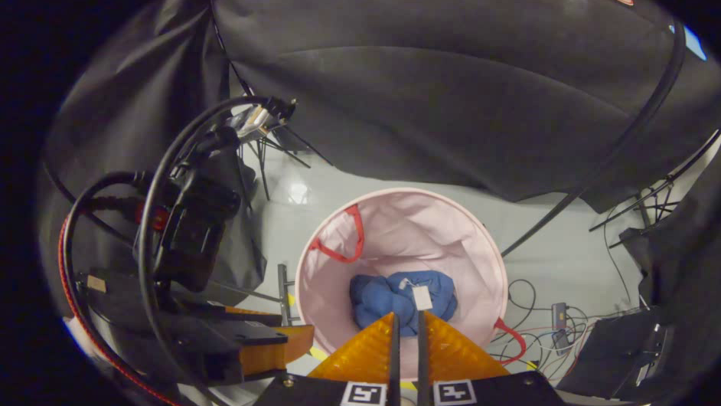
Input: Which one is deeper in the image, the surface at (572,211) or the surface at (553,309)? Use a full sentence.
Output: Between the surface at (553,309) and the surface at (572,211), the more distant from the lens is the surface at (572,211).
Input: How far does the camera sit from the surface at (429,138) (cm)? A rough figure will do. Use a full sentence.
Output: In camera coordinates, the surface at (429,138) has a depth of 69 cm.
Input: So how far away from us is the surface at (590,330) in this picture (cm)? A rough figure will do. Use a full sentence.
Output: The distance between the lens and the surface at (590,330) is 49 cm.
Input: Would you say the surface at (532,180) is behind the surface at (278,69), depth-wise, from the camera's view? Yes or no?
Output: Yes.
Input: What's the straight distance from the surface at (429,138) over to the surface at (590,330) (cm)? A rough figure will do. Use a full sentence.
Output: The distance from the surface at (429,138) to the surface at (590,330) is 105 cm.
Input: Quick one: depth of the surface at (258,80) (cm)? A rough figure will do. Tell me briefly.
Output: The scene depth at the surface at (258,80) is 61 cm.
Input: What's the straight distance from the surface at (553,309) over to the surface at (258,80) (cm)? A rough figure will do. Use a full sentence.
Output: The estimated distance from the surface at (258,80) to the surface at (553,309) is 137 cm.
